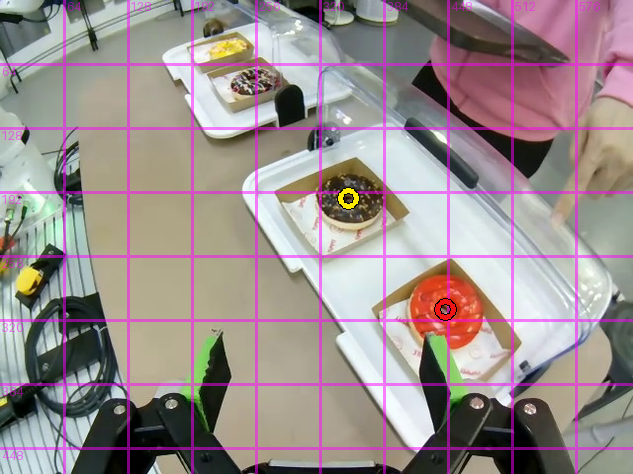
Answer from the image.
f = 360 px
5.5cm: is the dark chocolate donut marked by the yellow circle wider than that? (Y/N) Y.
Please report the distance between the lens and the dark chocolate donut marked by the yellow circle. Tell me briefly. About 49.6cm from the camera.
